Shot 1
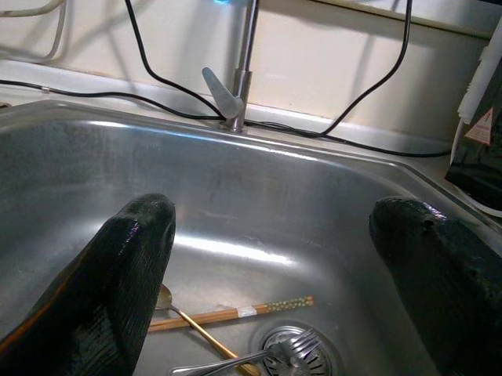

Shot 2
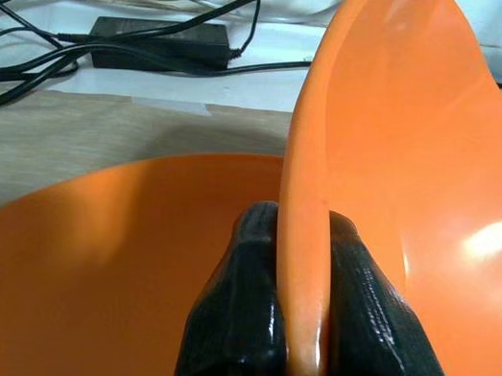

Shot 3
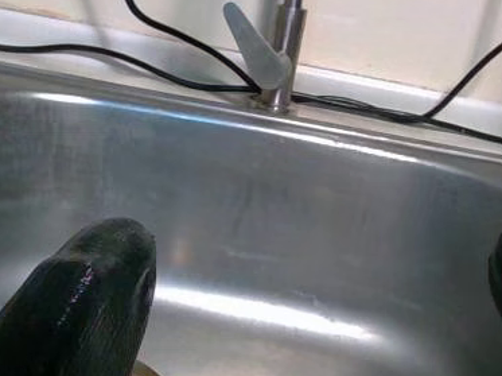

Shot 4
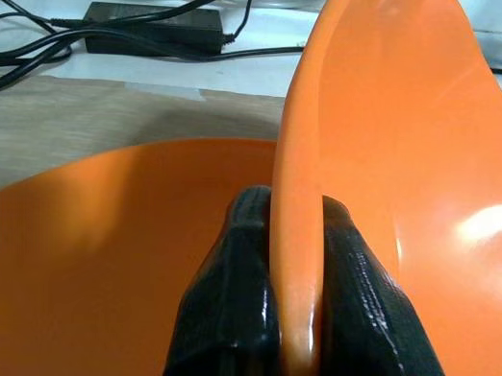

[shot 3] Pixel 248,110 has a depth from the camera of 48 cm.
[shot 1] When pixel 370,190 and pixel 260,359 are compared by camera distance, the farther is pixel 370,190.
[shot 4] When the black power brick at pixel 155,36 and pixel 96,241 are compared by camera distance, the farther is the black power brick at pixel 155,36.
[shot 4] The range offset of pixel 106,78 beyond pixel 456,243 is 16 cm.
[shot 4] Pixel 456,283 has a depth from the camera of 18 cm.
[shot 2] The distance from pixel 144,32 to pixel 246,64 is 11 cm.
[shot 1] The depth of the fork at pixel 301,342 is 39 cm.
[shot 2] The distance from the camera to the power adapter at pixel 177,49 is 38 cm.
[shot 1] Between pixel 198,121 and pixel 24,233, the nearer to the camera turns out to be pixel 24,233.
